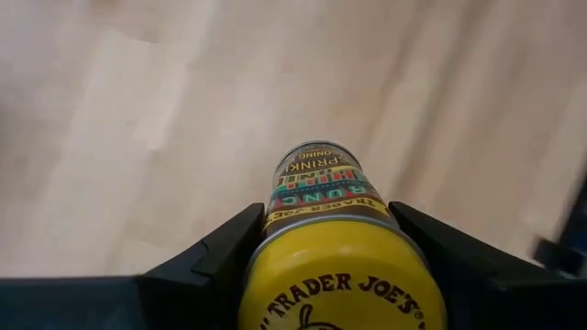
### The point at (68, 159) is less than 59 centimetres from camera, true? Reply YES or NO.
YES

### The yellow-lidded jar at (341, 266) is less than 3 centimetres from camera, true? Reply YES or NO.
NO

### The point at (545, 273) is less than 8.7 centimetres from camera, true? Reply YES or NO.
YES

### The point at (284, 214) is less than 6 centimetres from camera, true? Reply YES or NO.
NO

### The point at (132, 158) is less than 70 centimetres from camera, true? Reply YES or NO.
YES

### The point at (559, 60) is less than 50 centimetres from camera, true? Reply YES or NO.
YES

